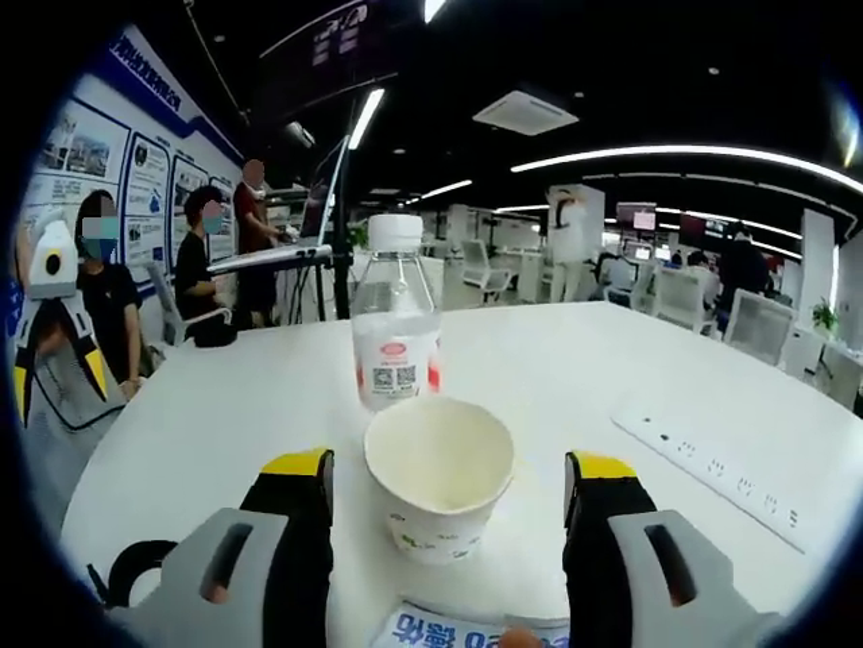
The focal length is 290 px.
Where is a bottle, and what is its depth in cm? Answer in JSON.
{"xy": [397, 316], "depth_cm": 15.5}
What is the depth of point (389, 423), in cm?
13.0
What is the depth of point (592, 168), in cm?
425.6
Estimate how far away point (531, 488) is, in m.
0.180
